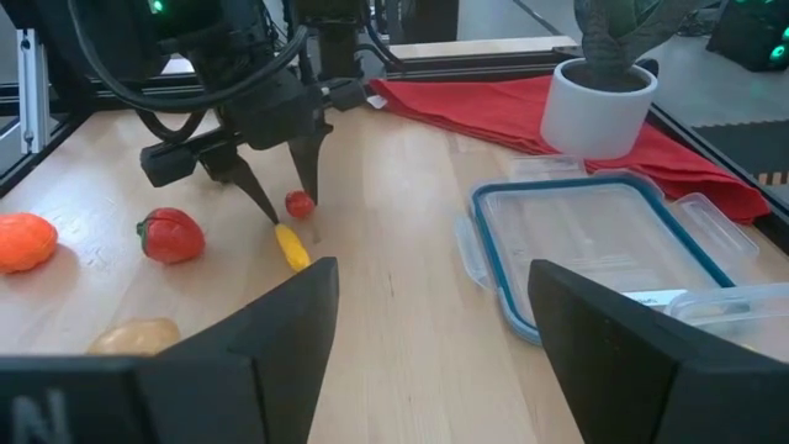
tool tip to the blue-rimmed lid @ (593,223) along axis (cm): 22.8
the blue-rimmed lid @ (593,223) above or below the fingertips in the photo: above
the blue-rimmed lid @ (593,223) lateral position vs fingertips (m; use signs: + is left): -0.163
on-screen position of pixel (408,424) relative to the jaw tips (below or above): below
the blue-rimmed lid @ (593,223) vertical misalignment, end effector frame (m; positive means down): 0.069
